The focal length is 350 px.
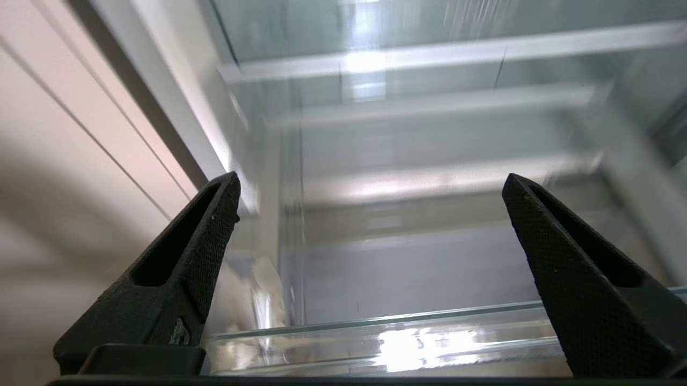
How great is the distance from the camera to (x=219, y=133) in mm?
364

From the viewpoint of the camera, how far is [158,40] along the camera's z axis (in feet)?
0.876

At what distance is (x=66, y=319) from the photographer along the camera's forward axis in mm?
821
